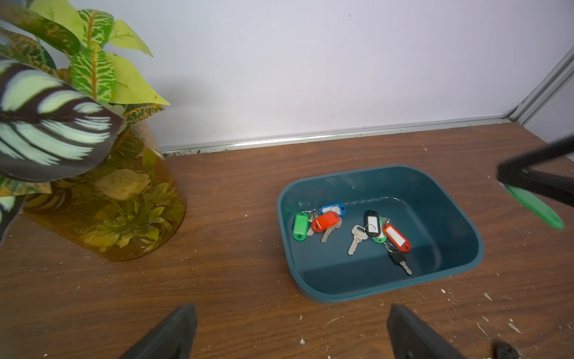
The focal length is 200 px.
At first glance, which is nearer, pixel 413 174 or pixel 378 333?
pixel 378 333

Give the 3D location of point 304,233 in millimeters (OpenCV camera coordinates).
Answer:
(28, 59, 319)

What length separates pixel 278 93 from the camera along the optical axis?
0.42 metres

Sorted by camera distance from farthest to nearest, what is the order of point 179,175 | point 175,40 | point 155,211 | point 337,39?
point 179,175
point 337,39
point 175,40
point 155,211

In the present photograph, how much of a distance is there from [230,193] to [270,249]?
0.13 m

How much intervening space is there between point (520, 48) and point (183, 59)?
2.188 ft

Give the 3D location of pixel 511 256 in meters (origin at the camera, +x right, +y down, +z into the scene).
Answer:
(0.349, 0.089, 0.311)

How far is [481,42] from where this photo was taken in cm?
39.9

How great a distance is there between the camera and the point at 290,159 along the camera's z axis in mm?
438

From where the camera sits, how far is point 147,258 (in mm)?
300

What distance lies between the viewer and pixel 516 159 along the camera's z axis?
0.15 metres

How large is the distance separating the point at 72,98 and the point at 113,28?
13.8 cm

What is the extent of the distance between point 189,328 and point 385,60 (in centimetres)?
49.7

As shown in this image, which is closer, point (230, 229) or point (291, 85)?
point (230, 229)

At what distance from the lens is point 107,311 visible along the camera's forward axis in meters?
0.26

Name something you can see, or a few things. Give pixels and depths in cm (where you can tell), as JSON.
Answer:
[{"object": "amber translucent pot", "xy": [124, 202], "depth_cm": 24.2}, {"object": "dark teal plastic storage box", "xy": [366, 293]}, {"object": "black-headed key", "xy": [398, 258], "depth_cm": 29.8}, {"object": "brown wood-grain worktop", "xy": [232, 202], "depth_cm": 36.4}]

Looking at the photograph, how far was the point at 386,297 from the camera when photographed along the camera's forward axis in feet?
0.89

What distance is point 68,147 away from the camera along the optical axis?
0.381ft
